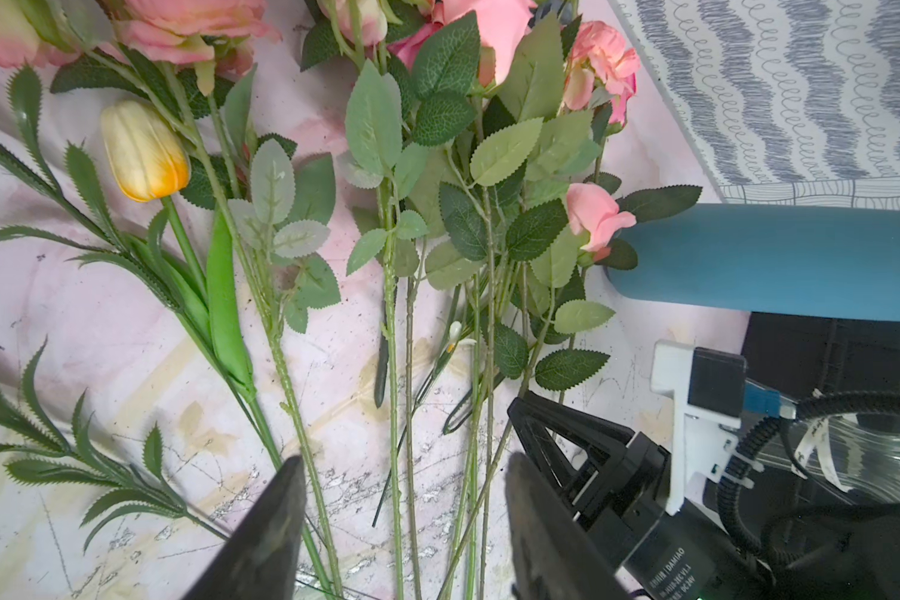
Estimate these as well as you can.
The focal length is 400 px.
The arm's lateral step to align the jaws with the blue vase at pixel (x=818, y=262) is 0.303 m to the right.
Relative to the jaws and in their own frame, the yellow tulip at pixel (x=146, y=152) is 0.120 m to the left, 0.042 m up and 0.122 m forward.
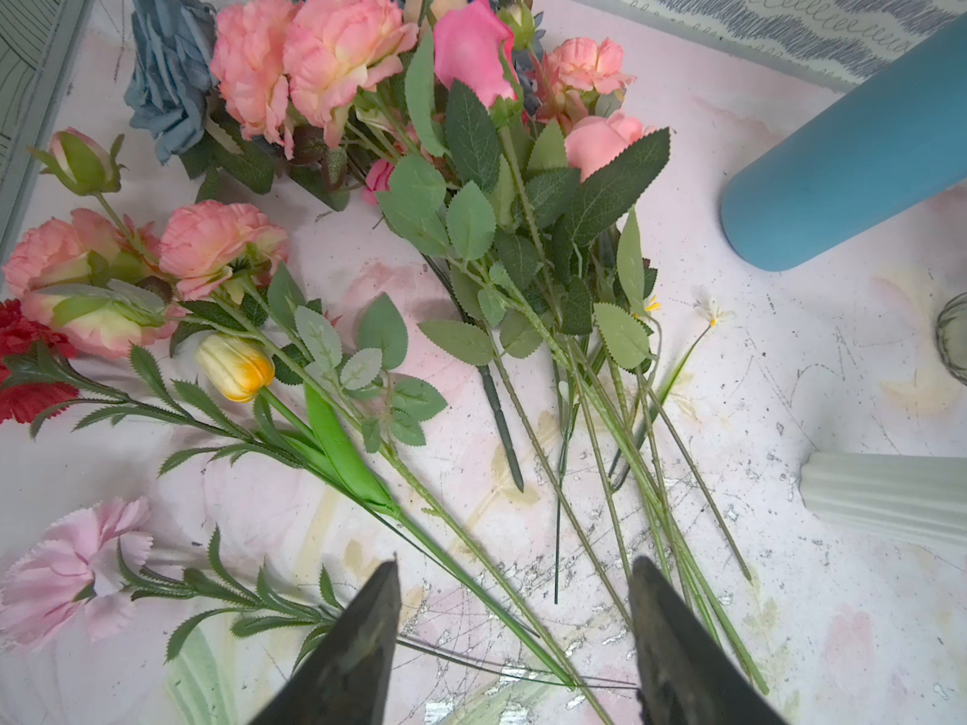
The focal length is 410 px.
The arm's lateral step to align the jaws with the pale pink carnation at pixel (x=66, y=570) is 0.227 m to the left.
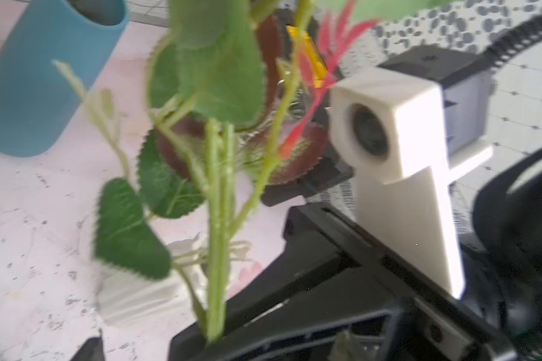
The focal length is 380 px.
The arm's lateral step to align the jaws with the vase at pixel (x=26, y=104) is 0.186 m to the left.
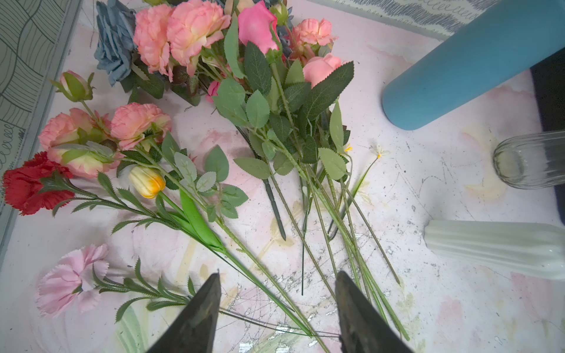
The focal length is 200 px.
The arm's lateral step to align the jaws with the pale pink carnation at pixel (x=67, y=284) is 0.223 m to the left.
